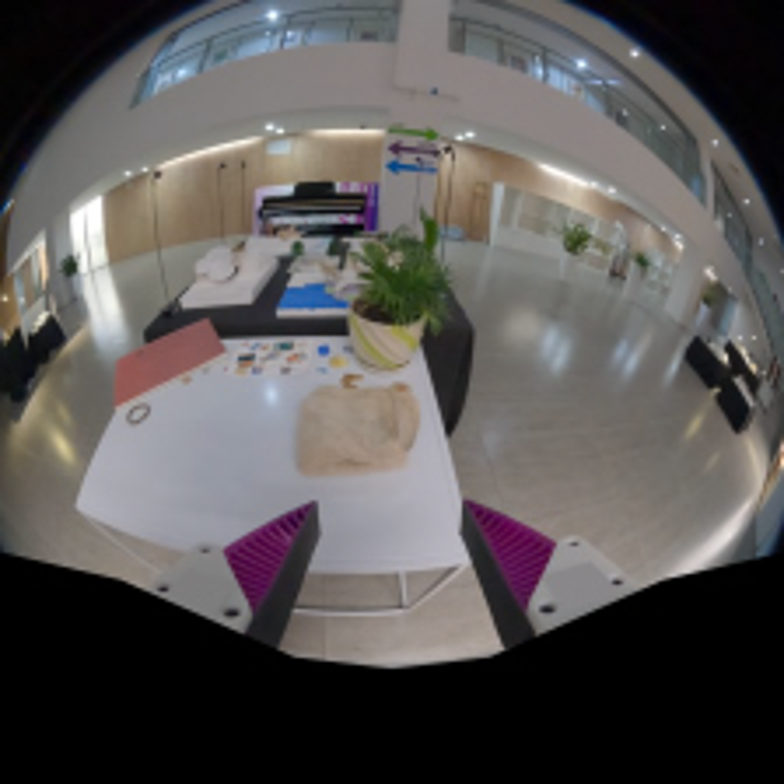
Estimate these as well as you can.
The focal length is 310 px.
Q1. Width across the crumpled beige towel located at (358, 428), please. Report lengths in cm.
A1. 23.4 centimeters

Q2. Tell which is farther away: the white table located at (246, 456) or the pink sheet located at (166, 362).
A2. the pink sheet

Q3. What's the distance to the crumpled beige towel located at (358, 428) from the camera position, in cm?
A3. 56.6 centimeters

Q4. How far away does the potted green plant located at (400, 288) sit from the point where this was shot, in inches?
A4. 23.4 inches

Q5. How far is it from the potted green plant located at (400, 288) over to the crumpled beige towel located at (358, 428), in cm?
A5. 28.9 centimeters

